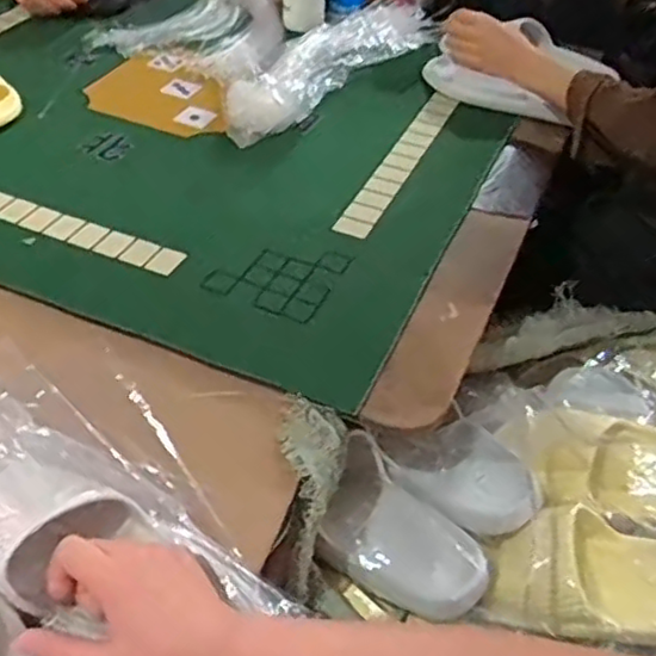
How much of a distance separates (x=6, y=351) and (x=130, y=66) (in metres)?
0.566

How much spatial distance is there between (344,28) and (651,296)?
59.2 centimetres

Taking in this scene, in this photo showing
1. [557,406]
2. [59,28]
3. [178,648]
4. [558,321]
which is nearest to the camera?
[178,648]

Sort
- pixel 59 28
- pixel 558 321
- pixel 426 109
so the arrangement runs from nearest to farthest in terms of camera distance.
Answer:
pixel 558 321, pixel 426 109, pixel 59 28

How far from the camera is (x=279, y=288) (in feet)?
2.536

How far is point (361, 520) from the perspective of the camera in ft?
2.271

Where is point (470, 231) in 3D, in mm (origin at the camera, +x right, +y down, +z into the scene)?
(160, -108, 859)

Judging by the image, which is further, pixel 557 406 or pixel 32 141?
pixel 32 141

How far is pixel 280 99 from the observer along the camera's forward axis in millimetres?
930

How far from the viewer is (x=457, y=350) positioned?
72.0cm

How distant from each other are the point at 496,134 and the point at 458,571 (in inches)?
23.34

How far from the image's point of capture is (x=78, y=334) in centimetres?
70.5

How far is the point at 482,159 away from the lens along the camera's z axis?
37.52 inches

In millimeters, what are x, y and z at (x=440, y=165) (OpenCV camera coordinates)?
(139, -201, 945)

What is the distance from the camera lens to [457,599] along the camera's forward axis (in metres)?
0.619

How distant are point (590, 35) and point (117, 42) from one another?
772 mm

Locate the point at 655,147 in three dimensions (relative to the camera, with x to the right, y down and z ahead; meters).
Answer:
(0.386, -0.213, 0.899)

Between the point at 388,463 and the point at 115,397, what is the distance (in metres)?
0.264

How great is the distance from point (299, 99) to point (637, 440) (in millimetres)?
555

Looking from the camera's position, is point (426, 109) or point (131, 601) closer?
point (131, 601)

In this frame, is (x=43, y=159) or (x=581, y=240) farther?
(x=581, y=240)

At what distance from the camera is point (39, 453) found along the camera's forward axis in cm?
59.1

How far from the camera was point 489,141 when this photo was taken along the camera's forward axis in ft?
3.196
